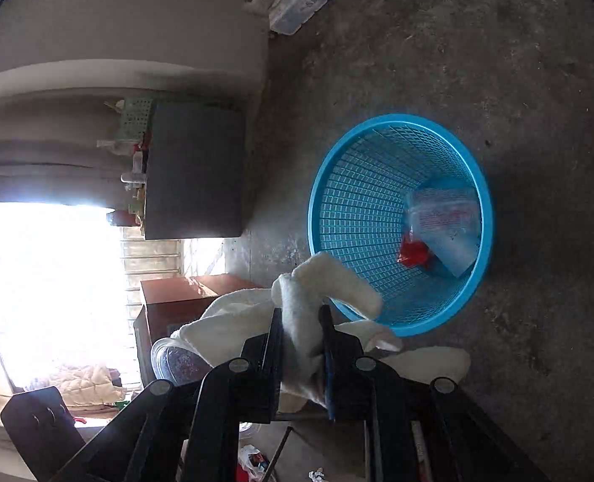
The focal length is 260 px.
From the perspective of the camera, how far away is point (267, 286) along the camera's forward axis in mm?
899

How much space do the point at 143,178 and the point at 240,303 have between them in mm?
943

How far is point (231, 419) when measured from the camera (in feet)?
0.178

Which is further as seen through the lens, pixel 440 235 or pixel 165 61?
pixel 165 61

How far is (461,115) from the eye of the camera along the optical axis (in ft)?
1.159

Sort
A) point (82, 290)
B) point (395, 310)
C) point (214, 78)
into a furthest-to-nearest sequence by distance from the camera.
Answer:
point (82, 290) → point (214, 78) → point (395, 310)

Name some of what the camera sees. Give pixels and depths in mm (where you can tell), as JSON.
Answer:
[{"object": "white cloth", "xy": [301, 312], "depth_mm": 107}, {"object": "blue mesh basket", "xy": [343, 210]}]

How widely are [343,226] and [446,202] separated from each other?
17.1 centimetres

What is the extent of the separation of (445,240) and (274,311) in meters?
0.352

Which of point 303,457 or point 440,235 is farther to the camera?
point 303,457

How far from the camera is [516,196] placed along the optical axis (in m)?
0.290

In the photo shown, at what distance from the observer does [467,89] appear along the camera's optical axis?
33.2 cm

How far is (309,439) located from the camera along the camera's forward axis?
0.724 meters

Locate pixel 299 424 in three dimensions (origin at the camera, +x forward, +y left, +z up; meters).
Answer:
(0.770, -0.009, -0.663)

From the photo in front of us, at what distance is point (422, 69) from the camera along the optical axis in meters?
0.399

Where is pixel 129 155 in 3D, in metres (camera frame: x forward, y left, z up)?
(0.935, 0.742, 0.390)

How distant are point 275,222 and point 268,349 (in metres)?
0.773

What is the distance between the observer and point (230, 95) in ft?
3.294
